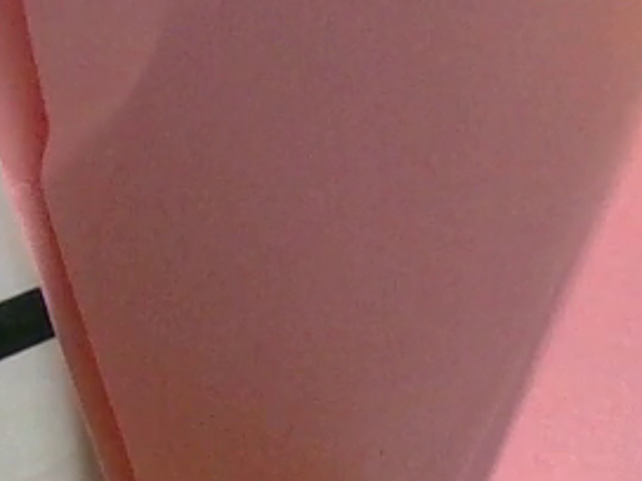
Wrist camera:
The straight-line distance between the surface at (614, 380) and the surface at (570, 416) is 0.8 centimeters.
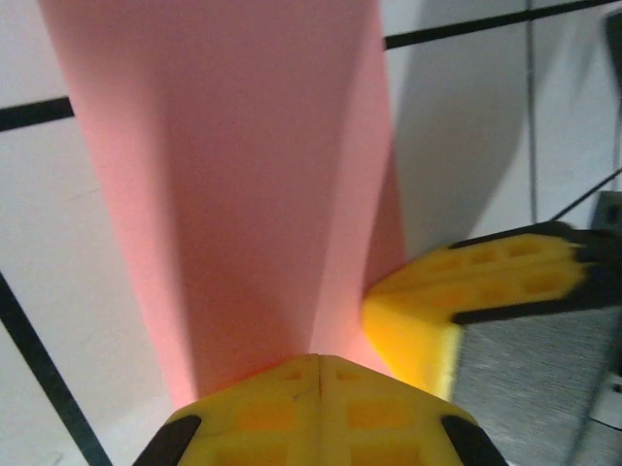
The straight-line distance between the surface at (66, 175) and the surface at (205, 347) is 5.3 centimeters.
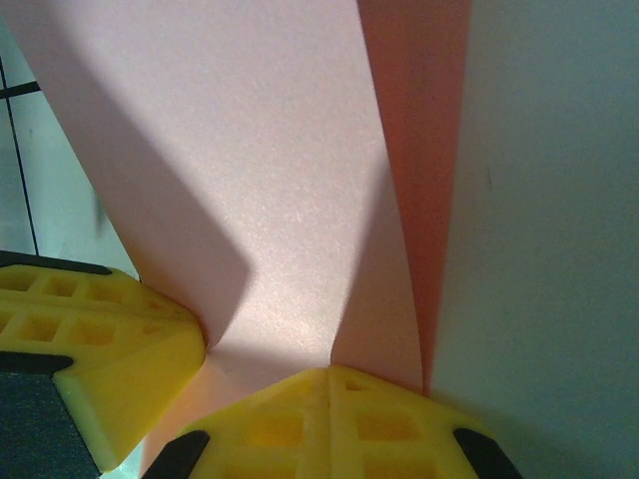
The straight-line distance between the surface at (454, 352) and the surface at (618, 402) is 2.5 centimeters.
